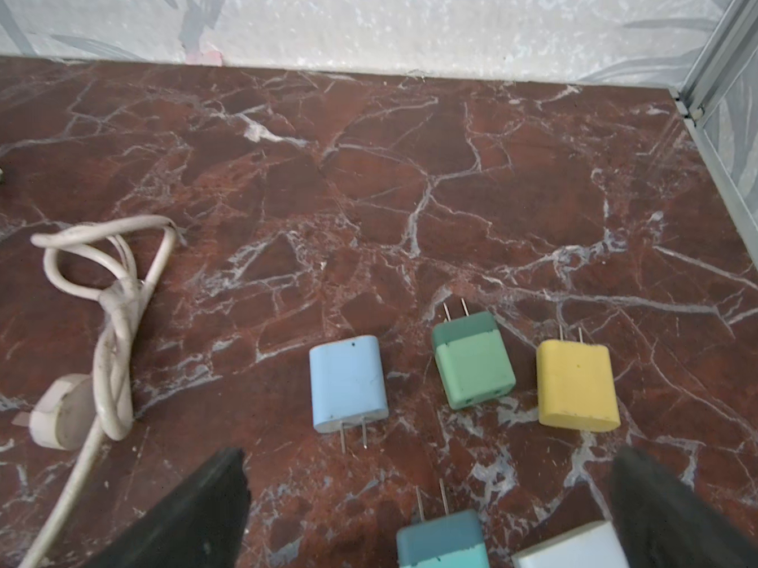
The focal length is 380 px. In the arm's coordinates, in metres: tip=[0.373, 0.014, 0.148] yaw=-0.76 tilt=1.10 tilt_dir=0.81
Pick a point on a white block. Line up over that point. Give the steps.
White block: at (573, 555)
Where the gripper would land: (427, 511)
Error right in the image: about 0.069 m
Error up in the image: about -0.017 m
Image right, in the arm's axes = (cos(yaw), sin(yaw)) = (cos(-0.76), sin(-0.76)) = (0.725, -0.689)
Image up, in the arm's axes = (-sin(yaw), cos(yaw)) = (0.689, 0.725)
Move = error right * image right + error up * image up = 0.069 * (0.725, -0.689) + (-0.017) * (0.689, 0.725) = (0.038, -0.060) m
New position = tip + move = (0.373, 0.014) + (0.038, -0.060) = (0.411, -0.046) m
Length of the move = sqrt(0.038^2 + (-0.060)^2) = 0.071 m
Lined up to begin with (within 0.02 m)? 0.071 >= 0.02, so no
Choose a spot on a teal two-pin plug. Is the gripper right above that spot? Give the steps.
Teal two-pin plug: at (441, 547)
Where the gripper would land: (427, 511)
Error right in the image: about 0.006 m
Error up in the image: about -0.015 m
Image right, in the arm's axes = (cos(yaw), sin(yaw)) = (cos(-0.76), sin(-0.76)) = (0.725, -0.689)
Image up, in the arm's axes = (-sin(yaw), cos(yaw)) = (0.689, 0.725)
Move = error right * image right + error up * image up = 0.006 * (0.725, -0.689) + (-0.015) * (0.689, 0.725) = (-0.006, -0.015) m
New position = tip + move = (0.373, 0.014) + (-0.006, -0.015) = (0.367, -0.001) m
Length of the move = sqrt((-0.006)^2 + (-0.015)^2) = 0.016 m
Lined up (within 0.02 m)? 0.016 < 0.02, so yes
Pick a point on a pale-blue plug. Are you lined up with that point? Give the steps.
Pale-blue plug: at (347, 382)
Where the gripper would land: (427, 511)
Error right in the image: about -0.047 m
Error up in the image: about 0.056 m
Image right, in the arm's axes = (cos(yaw), sin(yaw)) = (cos(-0.76), sin(-0.76)) = (0.725, -0.689)
Image up, in the arm's axes = (-sin(yaw), cos(yaw)) = (0.689, 0.725)
Move = error right * image right + error up * image up = -0.047 * (0.725, -0.689) + 0.056 * (0.689, 0.725) = (0.005, 0.073) m
New position = tip + move = (0.373, 0.014) + (0.005, 0.073) = (0.378, 0.087) m
Length of the move = sqrt(0.005^2 + 0.073^2) = 0.073 m
Lined up (within 0.02 m)? 0.073 >= 0.02, so no
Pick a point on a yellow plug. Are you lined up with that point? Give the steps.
Yellow plug: at (575, 386)
Where the gripper would land: (427, 511)
Error right in the image: about 0.086 m
Error up in the image: about 0.057 m
Image right, in the arm's axes = (cos(yaw), sin(yaw)) = (cos(-0.76), sin(-0.76)) = (0.725, -0.689)
Image up, in the arm's axes = (-sin(yaw), cos(yaw)) = (0.689, 0.725)
Move = error right * image right + error up * image up = 0.086 * (0.725, -0.689) + 0.057 * (0.689, 0.725) = (0.102, -0.018) m
New position = tip + move = (0.373, 0.014) + (0.102, -0.018) = (0.475, -0.004) m
Length of the move = sqrt(0.102^2 + (-0.018)^2) = 0.104 m
Lined up (within 0.02 m)? 0.104 >= 0.02, so no
